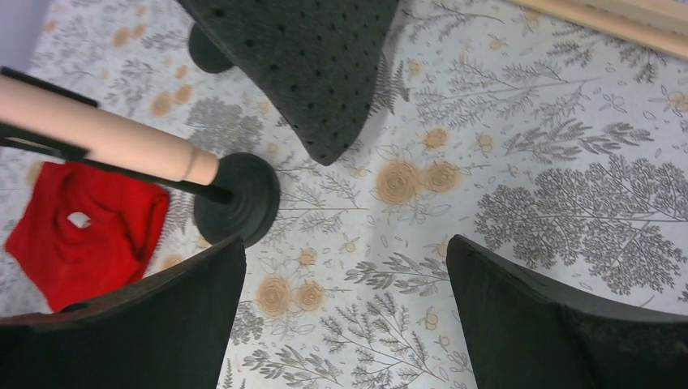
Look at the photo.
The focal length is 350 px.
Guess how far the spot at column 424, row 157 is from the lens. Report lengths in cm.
33.6 cm
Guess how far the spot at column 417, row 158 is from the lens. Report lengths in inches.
13.3 in
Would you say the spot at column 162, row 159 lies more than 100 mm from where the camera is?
Yes
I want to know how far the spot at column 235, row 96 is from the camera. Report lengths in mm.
443 mm
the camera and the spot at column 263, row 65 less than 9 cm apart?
No
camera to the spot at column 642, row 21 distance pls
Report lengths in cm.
27.8 cm
